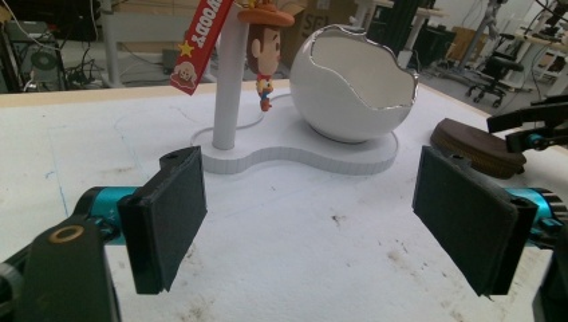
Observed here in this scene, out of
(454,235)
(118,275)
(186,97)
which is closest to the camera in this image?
(454,235)

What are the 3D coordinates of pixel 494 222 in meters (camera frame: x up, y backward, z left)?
(-0.014, -0.069, -0.050)

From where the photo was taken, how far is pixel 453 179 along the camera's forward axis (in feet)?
0.277

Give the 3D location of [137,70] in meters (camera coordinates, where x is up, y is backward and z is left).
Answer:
(0.618, -1.972, 1.002)

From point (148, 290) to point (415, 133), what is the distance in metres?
0.427

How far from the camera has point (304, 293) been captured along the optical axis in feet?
0.587

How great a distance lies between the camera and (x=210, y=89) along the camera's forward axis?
16.26 inches

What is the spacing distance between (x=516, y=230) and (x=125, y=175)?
245mm

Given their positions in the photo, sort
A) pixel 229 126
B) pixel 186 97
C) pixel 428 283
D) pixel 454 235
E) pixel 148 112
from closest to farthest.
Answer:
1. pixel 454 235
2. pixel 428 283
3. pixel 229 126
4. pixel 148 112
5. pixel 186 97

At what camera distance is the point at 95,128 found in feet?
0.900

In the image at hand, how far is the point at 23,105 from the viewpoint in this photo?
28.6 centimetres

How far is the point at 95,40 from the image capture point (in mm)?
2188

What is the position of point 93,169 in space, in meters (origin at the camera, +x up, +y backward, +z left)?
(-0.007, -0.229, 0.151)

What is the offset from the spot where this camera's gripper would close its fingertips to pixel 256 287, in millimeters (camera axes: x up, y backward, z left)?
(-69, -62, 26)

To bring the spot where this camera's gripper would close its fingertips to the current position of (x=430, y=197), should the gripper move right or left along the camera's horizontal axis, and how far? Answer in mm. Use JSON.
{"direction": "right", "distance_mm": 39}

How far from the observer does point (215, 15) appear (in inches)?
7.39

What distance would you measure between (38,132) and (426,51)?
4.010m

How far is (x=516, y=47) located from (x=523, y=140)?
4.266 meters

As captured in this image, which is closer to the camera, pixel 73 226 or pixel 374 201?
pixel 73 226

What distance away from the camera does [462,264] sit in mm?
80

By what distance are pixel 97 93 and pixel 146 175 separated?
17.4 cm

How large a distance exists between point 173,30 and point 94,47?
2.276 ft

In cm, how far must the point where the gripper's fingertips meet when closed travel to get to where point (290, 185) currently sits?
15.0

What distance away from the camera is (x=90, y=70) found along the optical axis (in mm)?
1700

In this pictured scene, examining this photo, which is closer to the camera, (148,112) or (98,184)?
(98,184)

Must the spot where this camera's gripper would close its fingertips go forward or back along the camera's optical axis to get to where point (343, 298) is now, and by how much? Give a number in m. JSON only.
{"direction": "forward", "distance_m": 0.067}
